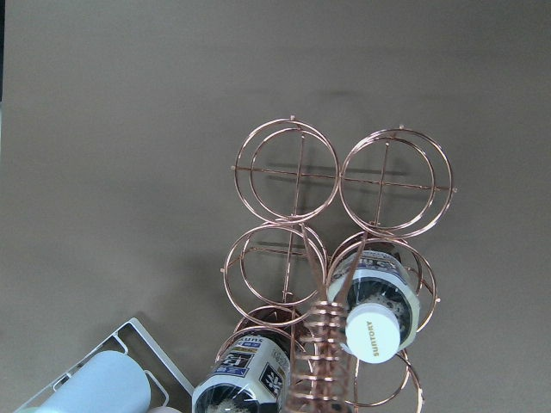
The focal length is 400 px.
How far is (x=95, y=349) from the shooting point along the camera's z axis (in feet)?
1.534

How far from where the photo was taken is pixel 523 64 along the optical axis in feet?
1.346

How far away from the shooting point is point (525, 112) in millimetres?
413

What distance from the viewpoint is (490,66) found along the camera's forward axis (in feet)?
1.356

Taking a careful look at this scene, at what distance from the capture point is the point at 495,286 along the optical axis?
0.428 meters

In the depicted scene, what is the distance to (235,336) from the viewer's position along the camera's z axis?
39.0cm

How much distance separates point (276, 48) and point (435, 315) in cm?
33.7

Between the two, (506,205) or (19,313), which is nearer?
(506,205)

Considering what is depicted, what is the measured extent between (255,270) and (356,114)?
205 millimetres

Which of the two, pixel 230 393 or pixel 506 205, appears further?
pixel 506 205

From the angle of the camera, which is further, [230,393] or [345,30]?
[345,30]

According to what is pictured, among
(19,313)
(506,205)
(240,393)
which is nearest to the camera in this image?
(240,393)

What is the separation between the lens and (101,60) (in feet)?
1.477

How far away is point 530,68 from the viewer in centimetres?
41.0

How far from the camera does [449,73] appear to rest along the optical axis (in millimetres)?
418

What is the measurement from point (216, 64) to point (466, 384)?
1.460ft

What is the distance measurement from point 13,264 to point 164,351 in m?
0.210

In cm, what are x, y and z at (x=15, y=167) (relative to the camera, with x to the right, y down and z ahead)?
(-30.5, -4.9, 46.9)

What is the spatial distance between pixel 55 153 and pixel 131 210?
111 mm

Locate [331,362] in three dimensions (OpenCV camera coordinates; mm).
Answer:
(35, 98, 256)

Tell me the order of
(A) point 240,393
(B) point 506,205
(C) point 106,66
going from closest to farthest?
1. (A) point 240,393
2. (B) point 506,205
3. (C) point 106,66

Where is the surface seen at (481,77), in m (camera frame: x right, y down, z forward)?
(0.214, -0.136, 0.415)

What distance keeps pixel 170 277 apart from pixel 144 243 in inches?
1.95
